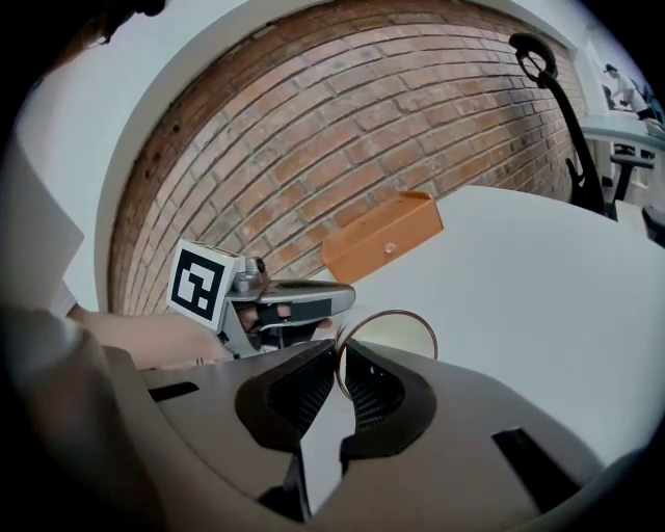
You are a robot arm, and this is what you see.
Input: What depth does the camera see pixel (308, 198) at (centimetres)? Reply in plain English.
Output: The distance between the lens and pixel (308, 198) is 37.5 centimeters.
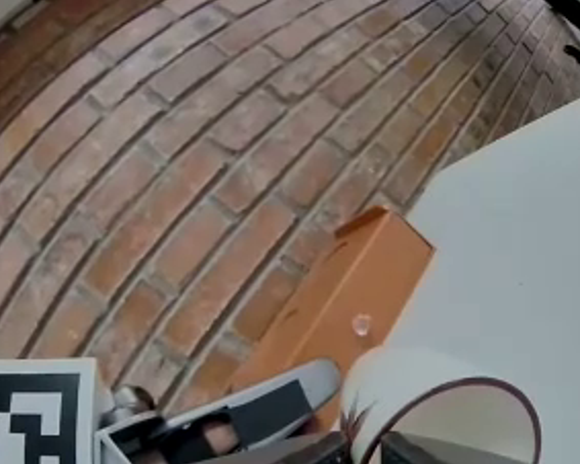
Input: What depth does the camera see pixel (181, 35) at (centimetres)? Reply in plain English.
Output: The distance between the lens and pixel (181, 35) is 45.9 centimeters.
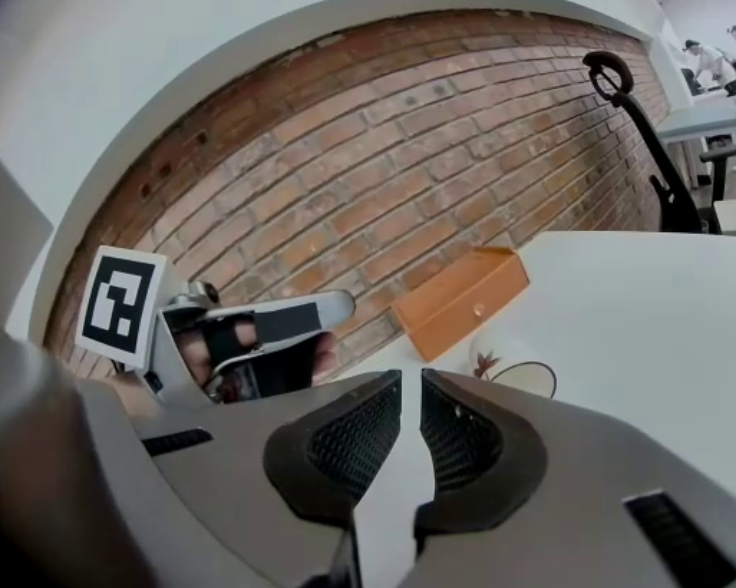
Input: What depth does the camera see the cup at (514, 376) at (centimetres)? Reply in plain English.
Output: The distance between the lens and the cup at (514, 376) is 16.5 centimeters.
